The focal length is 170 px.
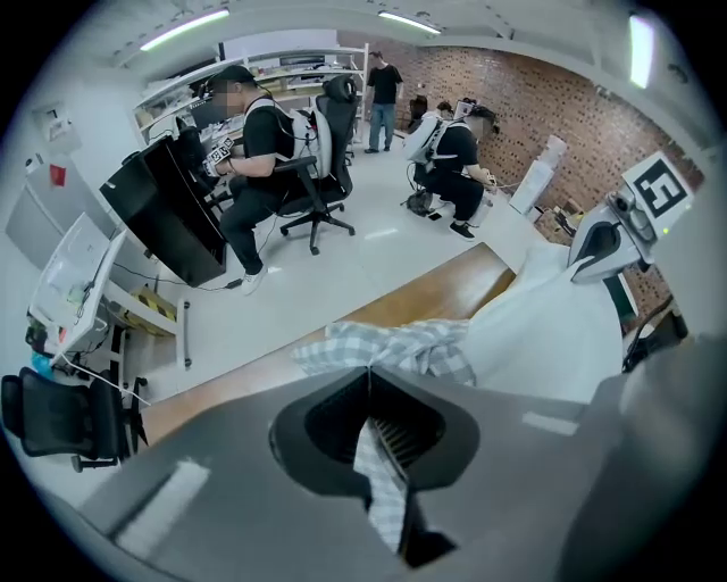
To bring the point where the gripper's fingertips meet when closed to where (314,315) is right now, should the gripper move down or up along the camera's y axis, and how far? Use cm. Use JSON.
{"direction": "down", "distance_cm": 13.6}

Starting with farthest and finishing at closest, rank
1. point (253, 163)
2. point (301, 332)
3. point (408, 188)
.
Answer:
point (408, 188) → point (301, 332) → point (253, 163)

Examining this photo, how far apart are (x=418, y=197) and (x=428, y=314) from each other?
1.55 m

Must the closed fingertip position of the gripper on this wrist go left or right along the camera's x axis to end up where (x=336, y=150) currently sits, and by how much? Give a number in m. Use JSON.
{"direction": "left", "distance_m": 0.187}

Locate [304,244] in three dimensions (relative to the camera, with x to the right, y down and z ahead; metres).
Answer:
(-0.495, -0.314, 1.308)

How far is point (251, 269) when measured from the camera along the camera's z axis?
3.412 ft

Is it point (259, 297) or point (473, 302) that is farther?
point (259, 297)

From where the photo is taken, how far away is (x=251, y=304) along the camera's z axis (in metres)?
1.02

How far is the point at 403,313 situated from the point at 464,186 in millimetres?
1360

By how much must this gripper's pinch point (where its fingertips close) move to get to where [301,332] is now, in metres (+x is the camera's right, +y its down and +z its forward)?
(-0.397, 0.229, 0.855)

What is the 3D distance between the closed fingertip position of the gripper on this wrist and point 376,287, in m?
1.05

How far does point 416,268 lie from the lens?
4.145 ft

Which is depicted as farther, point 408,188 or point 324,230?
point 408,188

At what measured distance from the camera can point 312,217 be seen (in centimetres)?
127.6

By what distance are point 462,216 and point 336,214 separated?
1.14 meters

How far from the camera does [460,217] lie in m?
1.39

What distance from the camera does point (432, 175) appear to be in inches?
48.48

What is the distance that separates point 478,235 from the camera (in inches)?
60.96

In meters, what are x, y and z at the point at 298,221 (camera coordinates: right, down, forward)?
(-0.556, -0.509, 1.288)

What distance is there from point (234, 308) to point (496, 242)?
2.38 m

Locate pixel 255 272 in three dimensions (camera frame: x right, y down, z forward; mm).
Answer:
(-771, -85, 1065)

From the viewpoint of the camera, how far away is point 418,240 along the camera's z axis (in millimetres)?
1424

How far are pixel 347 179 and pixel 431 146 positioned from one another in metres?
0.69

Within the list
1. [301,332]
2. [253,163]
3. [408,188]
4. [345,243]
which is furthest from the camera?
[408,188]

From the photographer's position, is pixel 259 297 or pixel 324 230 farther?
pixel 324 230

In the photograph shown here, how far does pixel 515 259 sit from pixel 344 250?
5.485 ft

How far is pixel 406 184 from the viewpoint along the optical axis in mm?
1925
